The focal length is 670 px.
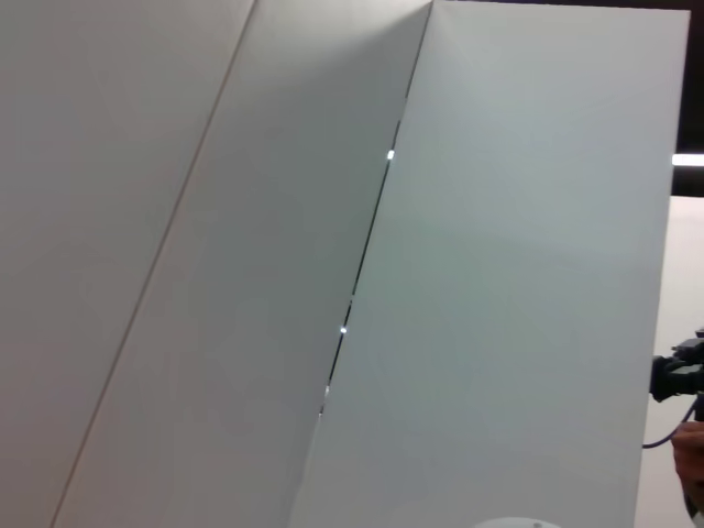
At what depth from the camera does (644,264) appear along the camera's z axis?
893 millimetres

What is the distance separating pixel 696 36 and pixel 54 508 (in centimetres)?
348.3

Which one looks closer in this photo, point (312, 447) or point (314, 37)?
point (314, 37)

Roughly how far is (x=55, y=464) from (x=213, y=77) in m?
0.361

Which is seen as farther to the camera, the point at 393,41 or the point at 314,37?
the point at 393,41

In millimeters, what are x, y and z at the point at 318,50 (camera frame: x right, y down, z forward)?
(-31, -260, 807)

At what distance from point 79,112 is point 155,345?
21.1 cm

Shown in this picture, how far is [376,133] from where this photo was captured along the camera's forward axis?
998mm

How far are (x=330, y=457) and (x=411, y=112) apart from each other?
54.8cm

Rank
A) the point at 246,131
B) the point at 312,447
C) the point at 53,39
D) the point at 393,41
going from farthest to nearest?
the point at 393,41 > the point at 312,447 > the point at 246,131 > the point at 53,39

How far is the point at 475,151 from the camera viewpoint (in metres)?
1.021

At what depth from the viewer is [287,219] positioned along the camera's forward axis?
786mm

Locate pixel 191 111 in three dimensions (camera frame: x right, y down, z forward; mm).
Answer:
(-137, -140, 607)

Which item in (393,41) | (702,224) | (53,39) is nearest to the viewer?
(53,39)

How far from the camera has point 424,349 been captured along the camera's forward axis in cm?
92.4

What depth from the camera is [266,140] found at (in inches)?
28.54

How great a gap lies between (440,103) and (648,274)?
16.05 inches

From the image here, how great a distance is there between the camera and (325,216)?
87.1cm

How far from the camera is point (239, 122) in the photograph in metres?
0.676

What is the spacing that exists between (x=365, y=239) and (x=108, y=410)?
0.525 meters

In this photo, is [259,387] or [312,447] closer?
[259,387]

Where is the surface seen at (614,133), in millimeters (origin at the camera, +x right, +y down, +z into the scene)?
(389, -192, 974)

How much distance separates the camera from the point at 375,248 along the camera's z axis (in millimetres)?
1002
